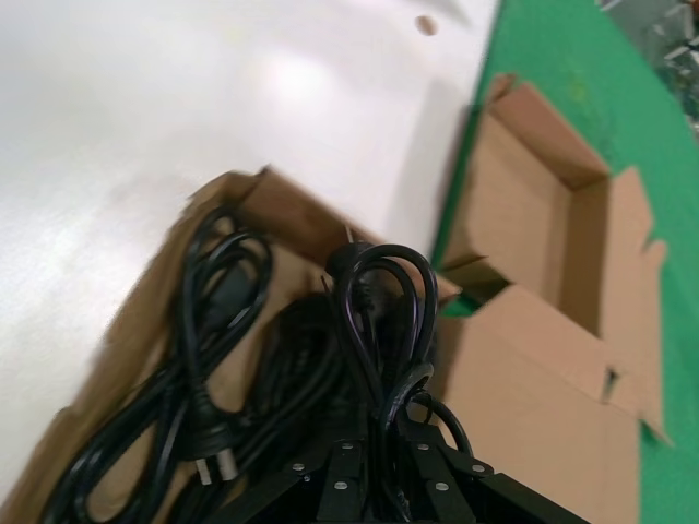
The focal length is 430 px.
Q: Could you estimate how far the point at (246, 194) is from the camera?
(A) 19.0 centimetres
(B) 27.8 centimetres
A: (B)
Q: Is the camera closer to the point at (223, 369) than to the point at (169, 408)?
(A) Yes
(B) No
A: (B)
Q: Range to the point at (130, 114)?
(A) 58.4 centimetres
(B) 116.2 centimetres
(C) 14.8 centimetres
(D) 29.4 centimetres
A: (D)
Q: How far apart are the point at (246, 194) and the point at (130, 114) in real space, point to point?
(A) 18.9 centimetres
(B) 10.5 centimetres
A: (B)
